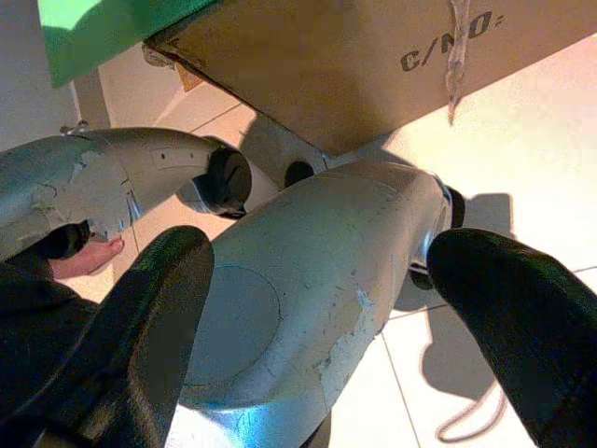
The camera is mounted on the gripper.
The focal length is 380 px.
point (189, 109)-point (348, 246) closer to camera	point (348, 246)
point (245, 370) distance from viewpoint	115 mm
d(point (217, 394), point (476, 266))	79 mm
